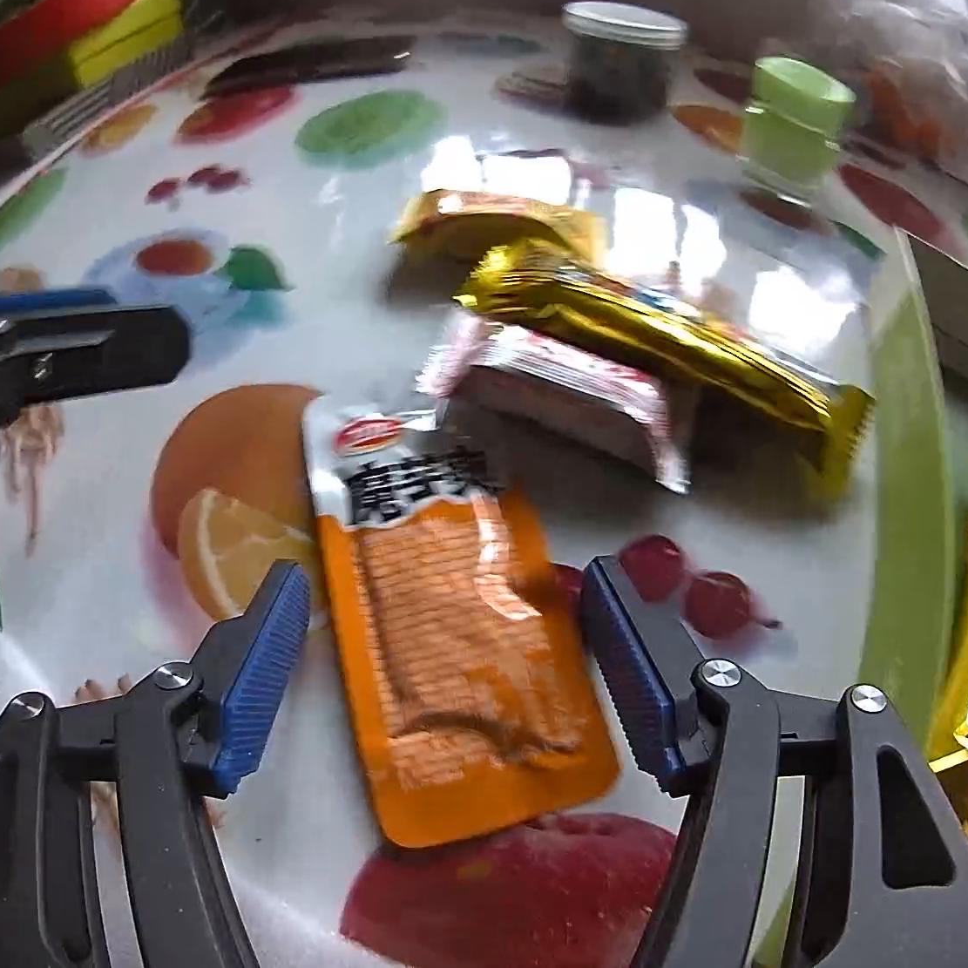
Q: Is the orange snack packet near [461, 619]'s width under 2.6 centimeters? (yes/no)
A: no
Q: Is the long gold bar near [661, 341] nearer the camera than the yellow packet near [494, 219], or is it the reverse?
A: the long gold bar
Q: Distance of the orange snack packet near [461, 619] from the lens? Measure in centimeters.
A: 11.3 centimeters
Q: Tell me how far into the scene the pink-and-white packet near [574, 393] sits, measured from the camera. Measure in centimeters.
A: 13.0 centimeters
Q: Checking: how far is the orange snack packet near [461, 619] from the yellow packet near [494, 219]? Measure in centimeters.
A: 12.9 centimeters
